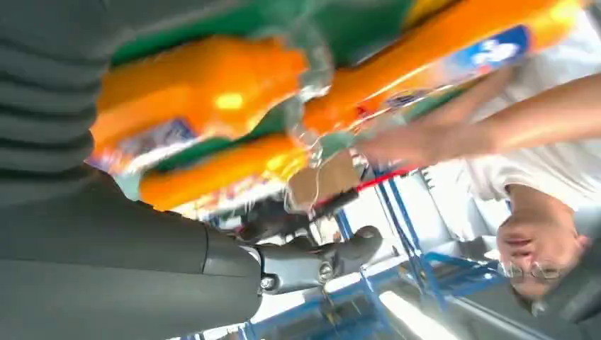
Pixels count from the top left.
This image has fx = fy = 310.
Input: I want to know how far pixel (x=327, y=168) is from the camera. [m]
Output: 1.001 m
Input: I want to know how far pixel (x=320, y=191) is from the camera. [m]
Output: 0.998 m
Input: Check whether the distance from the camera to pixel (x=325, y=188) exceeds 2 m. (yes/no)
Output: no
Input: I'm wondering how far pixel (x=320, y=191) is from pixel (x=325, y=188). [m]
Output: 0.019 m
